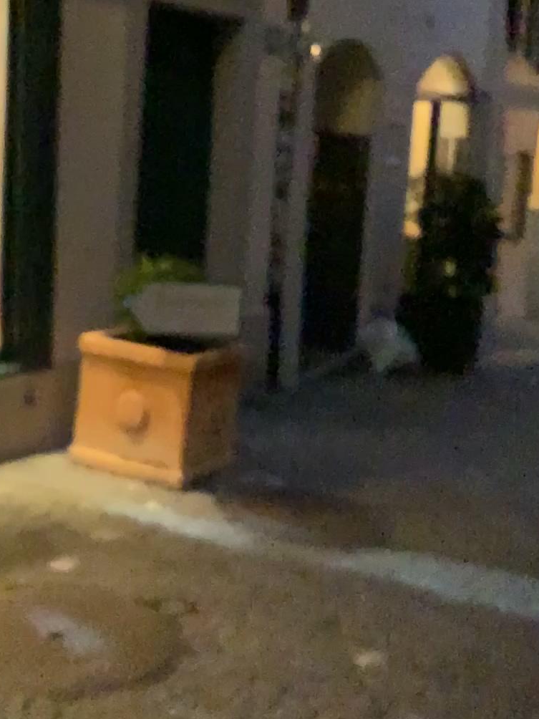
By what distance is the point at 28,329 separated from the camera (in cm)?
493

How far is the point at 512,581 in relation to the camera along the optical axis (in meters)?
4.14

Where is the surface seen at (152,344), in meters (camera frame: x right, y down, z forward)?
(-0.51, -0.06, 4.97)

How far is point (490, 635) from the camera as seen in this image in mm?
3606

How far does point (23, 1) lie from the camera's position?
14.8 feet

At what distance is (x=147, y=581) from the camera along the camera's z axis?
377 cm

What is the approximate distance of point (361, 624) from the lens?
3.58m

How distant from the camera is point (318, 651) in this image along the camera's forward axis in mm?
3339

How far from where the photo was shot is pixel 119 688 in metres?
2.97

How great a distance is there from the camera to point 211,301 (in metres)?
4.95
